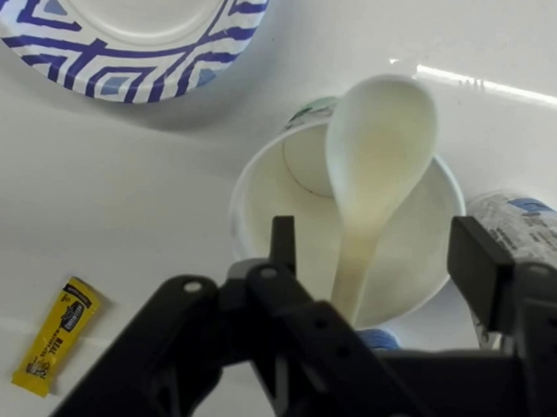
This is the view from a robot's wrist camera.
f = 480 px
For my lab report, what is the width of the yellow packet?
Answer:
2.4 cm
